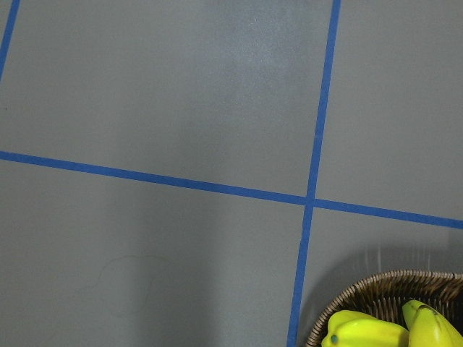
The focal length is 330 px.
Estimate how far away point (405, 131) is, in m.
0.402
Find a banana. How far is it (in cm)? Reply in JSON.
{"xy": [364, 330], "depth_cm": 32.3}
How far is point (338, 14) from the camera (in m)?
0.416
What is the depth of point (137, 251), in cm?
39.1
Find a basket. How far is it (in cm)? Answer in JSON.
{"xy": [378, 296], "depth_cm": 36.4}
